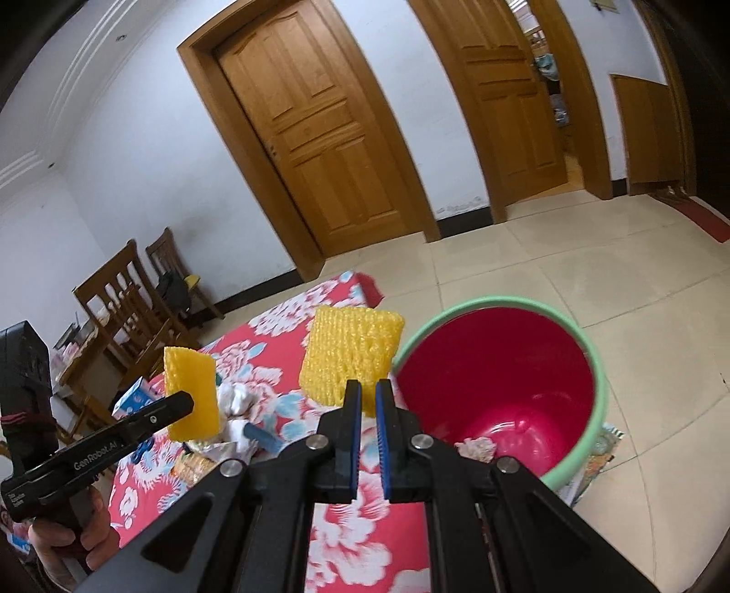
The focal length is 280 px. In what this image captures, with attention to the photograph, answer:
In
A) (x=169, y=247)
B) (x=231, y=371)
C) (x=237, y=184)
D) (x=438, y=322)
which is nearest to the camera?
(x=438, y=322)

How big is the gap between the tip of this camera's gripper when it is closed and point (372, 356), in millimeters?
18

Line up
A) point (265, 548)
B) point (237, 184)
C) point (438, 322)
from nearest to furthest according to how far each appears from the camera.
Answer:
point (265, 548) → point (438, 322) → point (237, 184)

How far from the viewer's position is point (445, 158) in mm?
1335

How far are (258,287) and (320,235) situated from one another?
0.61 metres

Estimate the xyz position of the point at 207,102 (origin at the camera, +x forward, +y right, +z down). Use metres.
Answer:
(1.131, -0.974, -1.320)

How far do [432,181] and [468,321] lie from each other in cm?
136.8

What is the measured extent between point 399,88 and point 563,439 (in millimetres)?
1594

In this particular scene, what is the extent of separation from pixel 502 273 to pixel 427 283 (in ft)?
1.23

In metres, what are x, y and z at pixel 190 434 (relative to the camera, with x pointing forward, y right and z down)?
(0.172, -0.136, 0.090)

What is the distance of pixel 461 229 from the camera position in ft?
5.22

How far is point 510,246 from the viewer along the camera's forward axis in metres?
1.30

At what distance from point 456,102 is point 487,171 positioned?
1.451 feet

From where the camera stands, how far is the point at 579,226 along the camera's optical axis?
46.13 inches

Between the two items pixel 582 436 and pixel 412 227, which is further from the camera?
pixel 412 227

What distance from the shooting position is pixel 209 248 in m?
1.85

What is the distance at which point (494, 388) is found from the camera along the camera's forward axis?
15.40 inches

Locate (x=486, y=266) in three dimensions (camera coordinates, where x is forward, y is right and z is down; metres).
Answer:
(1.267, 0.590, -0.250)

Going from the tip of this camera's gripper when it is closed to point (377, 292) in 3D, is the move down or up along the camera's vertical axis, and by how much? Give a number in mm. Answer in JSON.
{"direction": "up", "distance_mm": 85}

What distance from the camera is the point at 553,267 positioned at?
1.05 m

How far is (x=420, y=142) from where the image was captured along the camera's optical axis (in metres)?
1.29

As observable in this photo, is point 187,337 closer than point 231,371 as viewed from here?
No

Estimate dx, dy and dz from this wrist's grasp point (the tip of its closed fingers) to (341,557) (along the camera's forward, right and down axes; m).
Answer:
(0.017, -0.019, 0.137)

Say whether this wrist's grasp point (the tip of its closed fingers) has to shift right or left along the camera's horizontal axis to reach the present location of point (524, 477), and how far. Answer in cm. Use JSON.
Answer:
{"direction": "right", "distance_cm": 4.2}

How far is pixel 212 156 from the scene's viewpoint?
139.5cm

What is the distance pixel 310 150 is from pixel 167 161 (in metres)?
1.07

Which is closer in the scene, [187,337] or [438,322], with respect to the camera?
[438,322]
